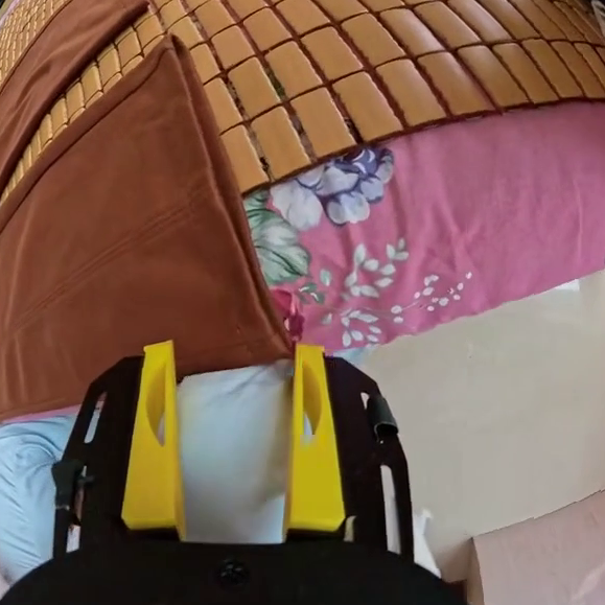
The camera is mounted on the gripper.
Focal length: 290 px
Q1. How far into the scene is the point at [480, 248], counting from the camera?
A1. around 12.2 centimeters

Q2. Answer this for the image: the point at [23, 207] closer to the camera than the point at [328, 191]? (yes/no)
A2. no

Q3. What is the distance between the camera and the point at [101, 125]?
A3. around 14.6 centimeters

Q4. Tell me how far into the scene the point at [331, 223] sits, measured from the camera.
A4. around 13.3 centimeters

